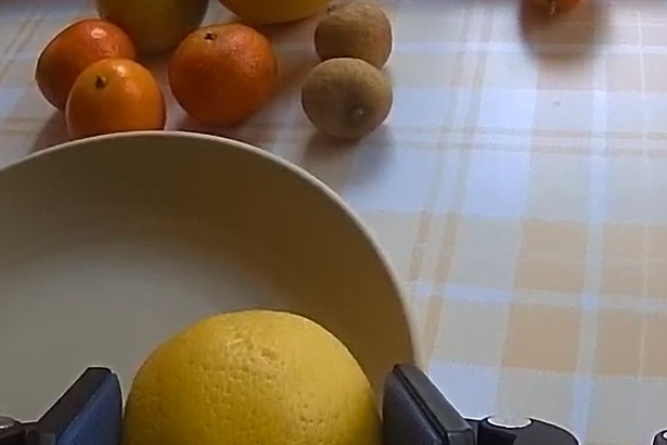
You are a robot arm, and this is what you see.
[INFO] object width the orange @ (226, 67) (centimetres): 3.8
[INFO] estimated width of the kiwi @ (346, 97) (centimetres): 2.9
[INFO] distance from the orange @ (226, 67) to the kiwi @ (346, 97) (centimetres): 4.5
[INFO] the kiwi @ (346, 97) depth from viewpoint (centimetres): 25.7
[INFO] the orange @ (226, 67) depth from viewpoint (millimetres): 276
